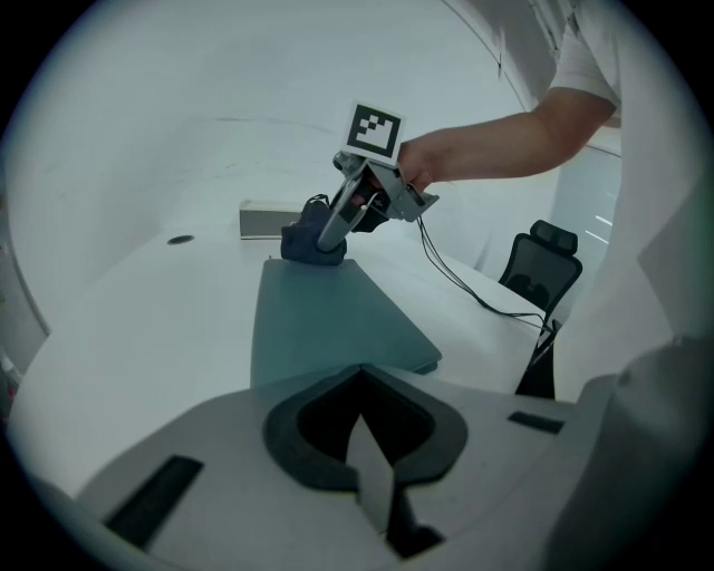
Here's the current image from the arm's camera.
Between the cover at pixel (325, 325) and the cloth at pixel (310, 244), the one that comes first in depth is the cover.
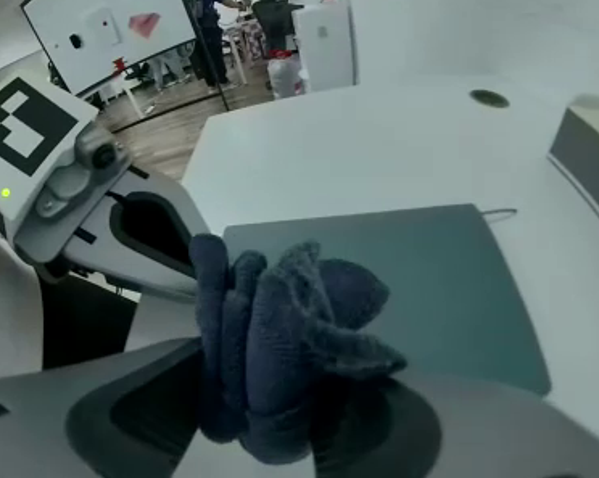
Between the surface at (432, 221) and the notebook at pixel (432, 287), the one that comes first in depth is the notebook at pixel (432, 287).
